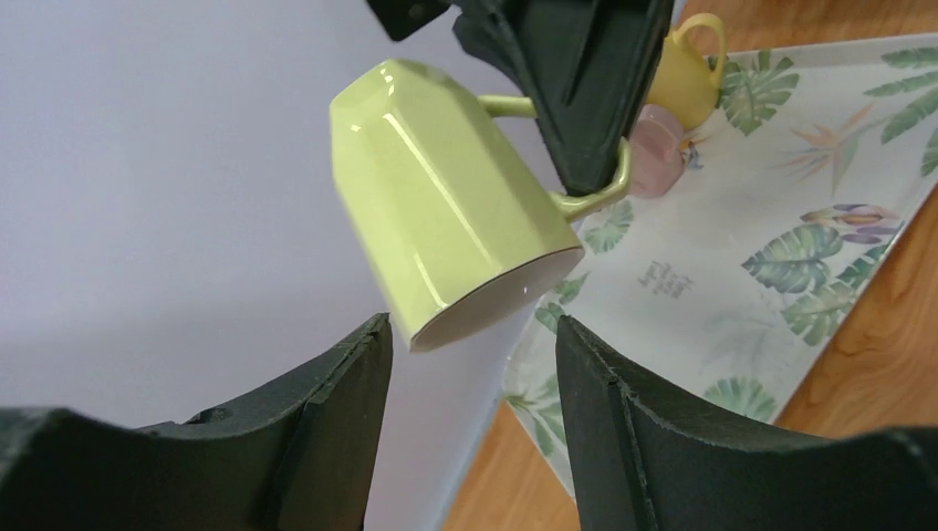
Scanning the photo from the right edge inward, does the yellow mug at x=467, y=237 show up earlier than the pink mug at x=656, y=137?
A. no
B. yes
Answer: A. no
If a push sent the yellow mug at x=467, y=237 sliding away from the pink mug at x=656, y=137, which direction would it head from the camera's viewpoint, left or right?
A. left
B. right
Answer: A. left
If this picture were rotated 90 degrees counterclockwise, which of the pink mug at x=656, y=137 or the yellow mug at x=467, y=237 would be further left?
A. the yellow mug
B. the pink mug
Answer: B. the pink mug
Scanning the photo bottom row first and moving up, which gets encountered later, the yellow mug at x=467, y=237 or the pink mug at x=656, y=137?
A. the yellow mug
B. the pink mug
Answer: B. the pink mug
